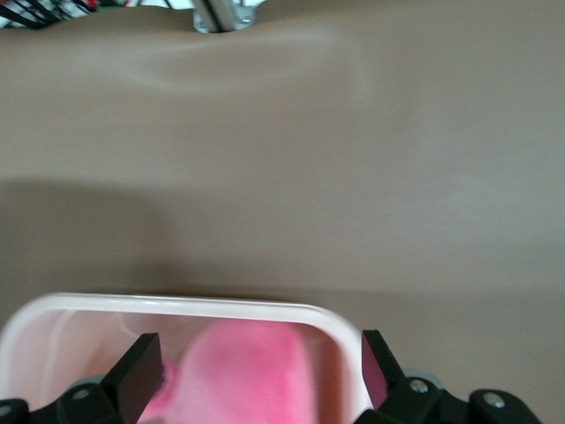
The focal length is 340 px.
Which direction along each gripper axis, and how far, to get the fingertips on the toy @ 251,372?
Left 18 millimeters / down 97 millimeters / forward 128 millimeters.
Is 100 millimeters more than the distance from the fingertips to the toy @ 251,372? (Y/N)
N.
